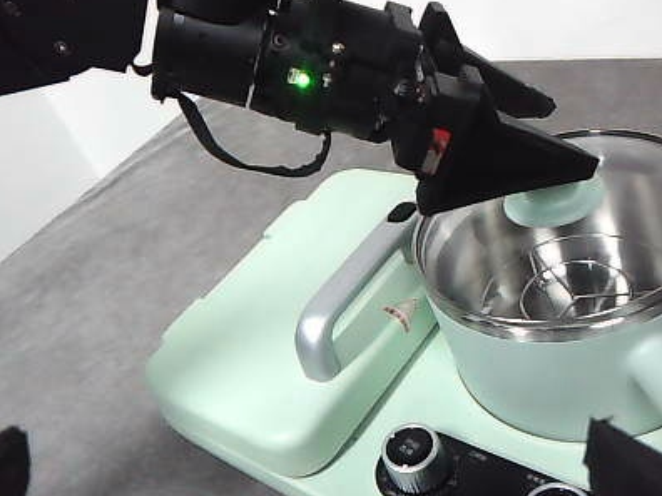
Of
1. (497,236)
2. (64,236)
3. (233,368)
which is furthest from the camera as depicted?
(64,236)

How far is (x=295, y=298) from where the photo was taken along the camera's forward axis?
52.0 cm

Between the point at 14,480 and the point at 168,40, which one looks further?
the point at 168,40

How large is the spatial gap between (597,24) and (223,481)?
58.3cm

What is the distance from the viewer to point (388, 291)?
482 millimetres

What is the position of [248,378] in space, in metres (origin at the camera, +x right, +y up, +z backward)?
(-0.053, -0.083, -0.476)

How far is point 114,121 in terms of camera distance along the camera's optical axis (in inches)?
61.40

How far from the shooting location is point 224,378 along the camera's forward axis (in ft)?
1.586

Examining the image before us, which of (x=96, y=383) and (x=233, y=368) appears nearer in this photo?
(x=233, y=368)

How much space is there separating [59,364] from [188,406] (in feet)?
0.939

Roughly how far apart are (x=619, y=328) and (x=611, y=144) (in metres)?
0.129

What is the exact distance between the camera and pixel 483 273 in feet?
1.381

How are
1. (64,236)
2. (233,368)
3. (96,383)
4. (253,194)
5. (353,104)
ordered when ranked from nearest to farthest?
(353,104), (233,368), (96,383), (253,194), (64,236)

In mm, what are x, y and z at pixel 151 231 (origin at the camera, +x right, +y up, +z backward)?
(-205, 19, -854)

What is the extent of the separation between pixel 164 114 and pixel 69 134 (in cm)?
40.2

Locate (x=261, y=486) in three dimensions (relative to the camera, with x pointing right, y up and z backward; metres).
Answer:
(-0.048, -0.166, -0.518)

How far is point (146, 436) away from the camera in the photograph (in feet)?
1.958

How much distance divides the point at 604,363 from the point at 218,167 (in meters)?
0.644

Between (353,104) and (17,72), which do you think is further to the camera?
(353,104)

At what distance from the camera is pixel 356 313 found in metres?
0.467

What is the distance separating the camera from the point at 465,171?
1.171 feet

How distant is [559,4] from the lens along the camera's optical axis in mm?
794

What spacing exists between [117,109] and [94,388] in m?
0.964
